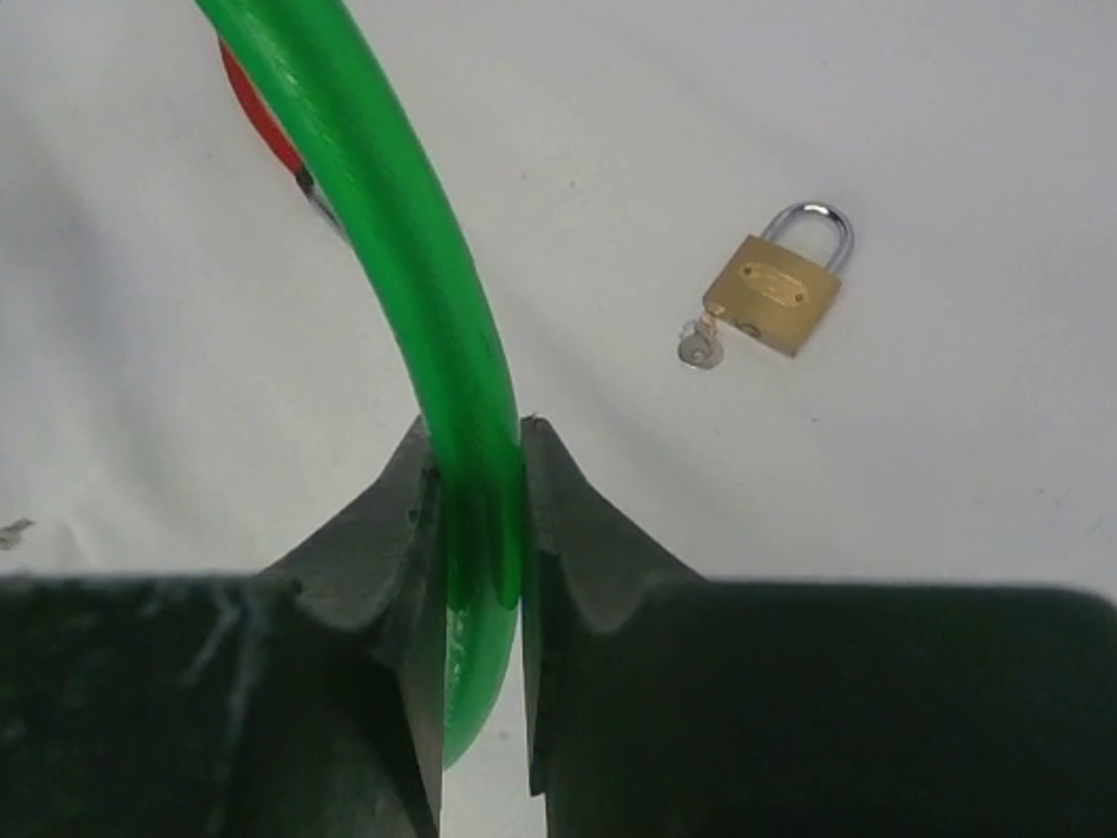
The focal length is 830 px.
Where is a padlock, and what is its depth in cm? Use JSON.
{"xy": [773, 293], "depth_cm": 36.6}
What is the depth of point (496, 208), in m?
0.442
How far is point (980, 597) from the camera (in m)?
0.034
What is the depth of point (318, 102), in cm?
8.3
